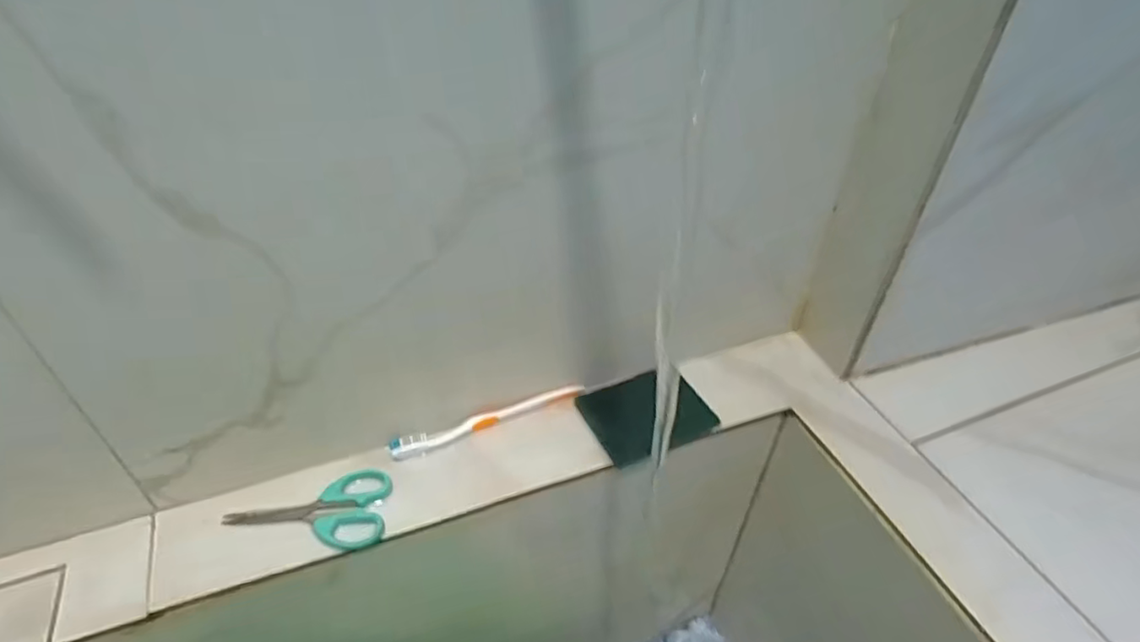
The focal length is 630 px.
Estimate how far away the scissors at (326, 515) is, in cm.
48.1
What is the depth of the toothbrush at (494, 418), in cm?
54.5
